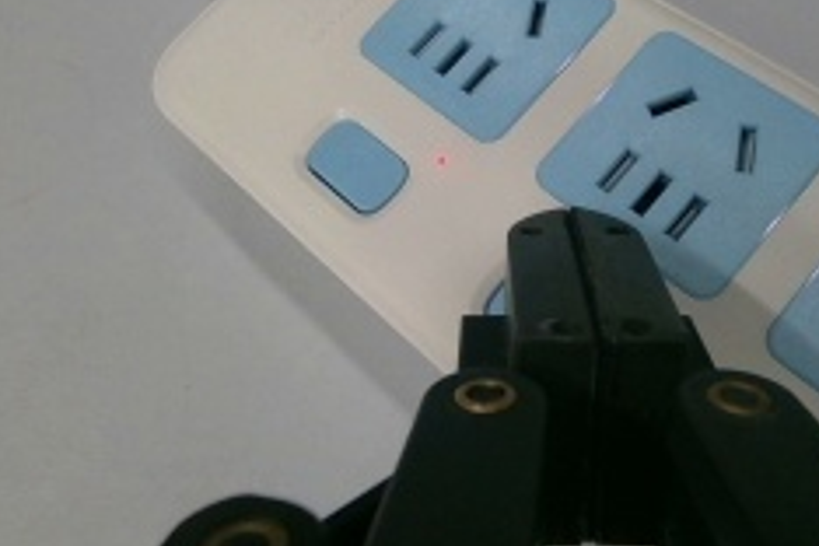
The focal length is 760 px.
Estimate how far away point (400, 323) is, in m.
0.12
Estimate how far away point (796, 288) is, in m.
0.10
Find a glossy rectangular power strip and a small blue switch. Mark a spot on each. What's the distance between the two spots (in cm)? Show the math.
Glossy rectangular power strip: at (432, 82), depth ≈ 12.9 cm
Small blue switch: at (358, 166), depth ≈ 12.7 cm
Gap in the image plane ≈ 1.9 cm
Depth gap = 12.9 - 12.7 = 0.2 cm
Distance = √(gap in the image plane² + depth gap²) = √(1.9² + 0.2²) = 1.9 cm
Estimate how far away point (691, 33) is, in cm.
12.3
